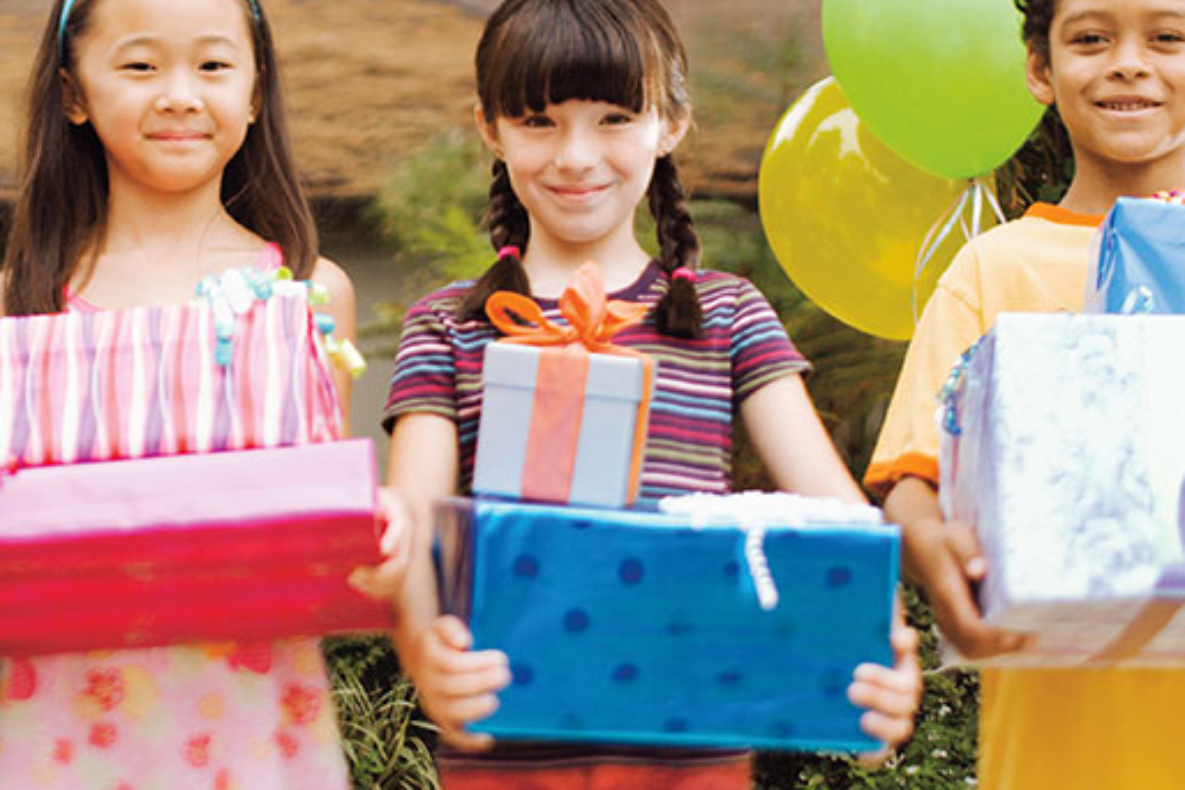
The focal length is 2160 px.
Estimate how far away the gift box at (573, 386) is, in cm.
255.5
